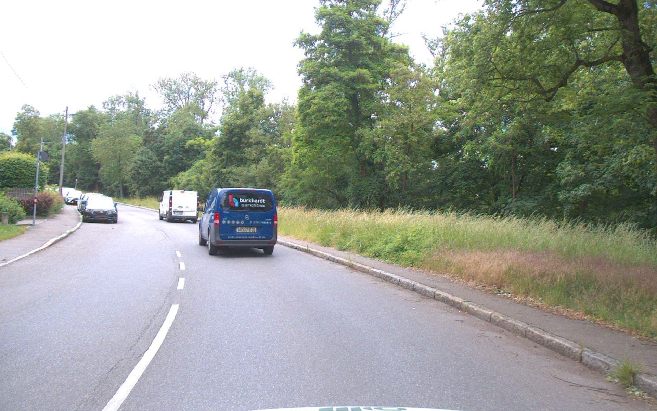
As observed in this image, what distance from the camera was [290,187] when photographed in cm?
3679

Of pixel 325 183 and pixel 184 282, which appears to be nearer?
pixel 184 282

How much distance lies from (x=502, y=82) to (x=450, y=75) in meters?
1.32

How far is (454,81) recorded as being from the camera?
1271cm

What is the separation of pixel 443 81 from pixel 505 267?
4.55 meters

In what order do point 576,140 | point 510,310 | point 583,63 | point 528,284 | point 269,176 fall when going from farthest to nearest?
point 269,176 > point 583,63 > point 576,140 > point 528,284 > point 510,310

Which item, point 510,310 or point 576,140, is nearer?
point 510,310

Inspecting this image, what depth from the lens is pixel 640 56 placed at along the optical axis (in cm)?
1072

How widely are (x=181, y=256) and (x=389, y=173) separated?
18.1m

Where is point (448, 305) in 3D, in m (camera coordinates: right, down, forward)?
(1.80, 1.54, 8.65)

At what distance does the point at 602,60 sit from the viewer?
1122 centimetres

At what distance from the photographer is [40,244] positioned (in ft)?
58.2

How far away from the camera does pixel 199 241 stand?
20737 mm

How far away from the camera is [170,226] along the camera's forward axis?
31082 millimetres

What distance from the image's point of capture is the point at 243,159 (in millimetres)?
47210

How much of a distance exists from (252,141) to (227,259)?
98.4 feet

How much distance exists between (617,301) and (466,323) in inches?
93.9

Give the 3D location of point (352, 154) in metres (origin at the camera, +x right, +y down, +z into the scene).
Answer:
(1.09, -2.57, 31.40)

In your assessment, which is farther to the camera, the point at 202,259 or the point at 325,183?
the point at 325,183

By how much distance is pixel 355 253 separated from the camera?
16.6 metres

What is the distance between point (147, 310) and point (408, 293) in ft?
14.5

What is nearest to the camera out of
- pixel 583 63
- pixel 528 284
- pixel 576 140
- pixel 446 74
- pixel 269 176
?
pixel 528 284

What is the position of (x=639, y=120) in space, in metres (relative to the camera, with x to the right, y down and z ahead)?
(5.32, -1.36, 9.60)
